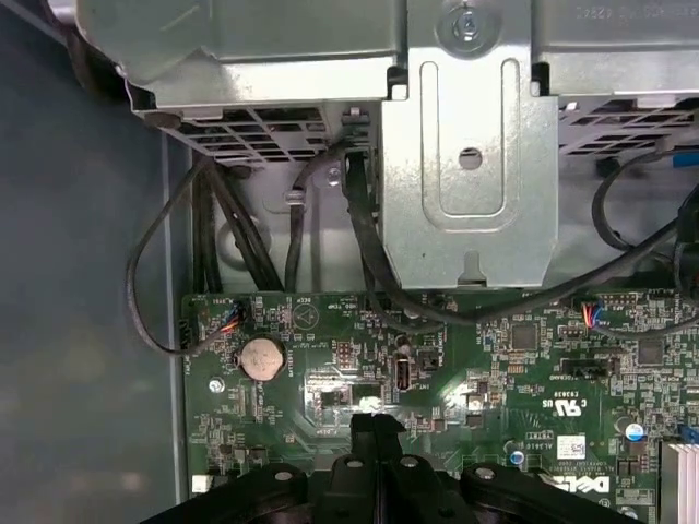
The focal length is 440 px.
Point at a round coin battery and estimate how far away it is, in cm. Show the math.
Pixel: (262, 358)
Opposite edges: (248, 376), (274, 341)
Size in pixels = √((274 − 248)² + (376 − 341)²) = 44 px
Real size ≈ 2.1 cm
Depth = focal length × real size / size in pixels = 440 × 2.1 / 44 = 21.0 cm
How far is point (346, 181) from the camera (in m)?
0.138
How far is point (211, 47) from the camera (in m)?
0.119
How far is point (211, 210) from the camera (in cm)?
21.9
